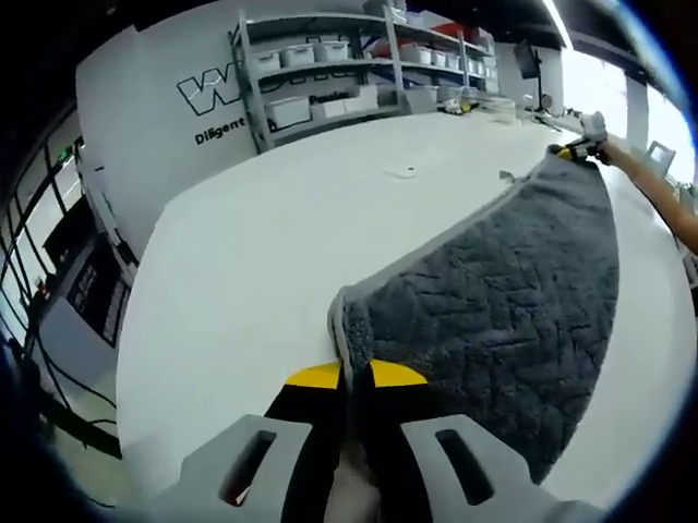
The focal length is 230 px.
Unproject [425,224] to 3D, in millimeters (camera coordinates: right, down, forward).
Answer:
(72, -36, 220)

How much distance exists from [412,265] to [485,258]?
0.07m

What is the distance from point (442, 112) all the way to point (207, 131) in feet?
6.70

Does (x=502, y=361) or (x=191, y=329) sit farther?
(x=191, y=329)

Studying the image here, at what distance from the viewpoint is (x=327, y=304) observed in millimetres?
164

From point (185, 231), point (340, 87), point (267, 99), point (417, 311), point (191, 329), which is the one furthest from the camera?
point (340, 87)

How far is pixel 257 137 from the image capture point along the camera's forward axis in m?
1.86

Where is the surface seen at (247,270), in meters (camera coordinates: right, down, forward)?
(-0.105, 0.009, 0.211)

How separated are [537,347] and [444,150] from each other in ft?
1.42

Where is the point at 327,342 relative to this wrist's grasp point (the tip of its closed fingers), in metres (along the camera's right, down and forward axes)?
(-0.014, 0.001, 0.015)

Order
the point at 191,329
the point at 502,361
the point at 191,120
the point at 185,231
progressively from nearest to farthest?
the point at 502,361 < the point at 191,329 < the point at 185,231 < the point at 191,120

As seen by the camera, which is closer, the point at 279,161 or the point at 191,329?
the point at 191,329

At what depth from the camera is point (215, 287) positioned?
200 mm

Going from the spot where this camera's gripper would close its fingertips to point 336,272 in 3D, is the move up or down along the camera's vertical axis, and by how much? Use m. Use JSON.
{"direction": "up", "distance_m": 0.041}

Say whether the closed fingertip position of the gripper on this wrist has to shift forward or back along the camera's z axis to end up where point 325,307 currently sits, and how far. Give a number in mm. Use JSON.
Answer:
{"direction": "forward", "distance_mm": 38}

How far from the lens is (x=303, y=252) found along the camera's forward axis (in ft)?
0.71

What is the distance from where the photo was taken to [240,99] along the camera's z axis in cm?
166.0

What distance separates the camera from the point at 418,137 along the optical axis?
0.54 m

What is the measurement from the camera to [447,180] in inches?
11.67

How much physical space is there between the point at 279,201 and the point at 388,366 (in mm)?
298

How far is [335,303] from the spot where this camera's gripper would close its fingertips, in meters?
0.03

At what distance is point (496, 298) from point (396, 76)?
2.59 m

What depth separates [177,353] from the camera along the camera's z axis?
0.468 ft

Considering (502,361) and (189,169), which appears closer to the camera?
(502,361)

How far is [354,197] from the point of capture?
291mm

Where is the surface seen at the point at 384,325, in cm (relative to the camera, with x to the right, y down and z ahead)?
(1.9, 3.9, 13.6)

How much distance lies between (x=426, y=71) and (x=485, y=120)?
2987mm
